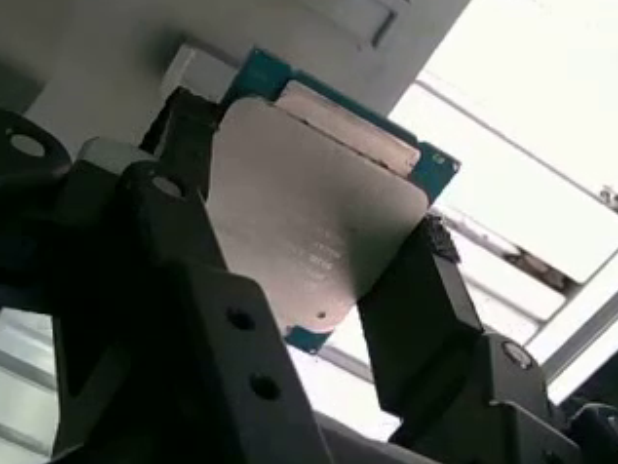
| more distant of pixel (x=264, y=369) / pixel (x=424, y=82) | pixel (x=424, y=82) |
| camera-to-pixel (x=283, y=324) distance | 6.3 inches |
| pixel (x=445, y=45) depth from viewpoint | 10.6 inches |
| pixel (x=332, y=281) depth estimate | 6.2 inches |
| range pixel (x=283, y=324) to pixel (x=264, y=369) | 3.1 inches |
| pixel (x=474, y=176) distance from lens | 11.6 inches |
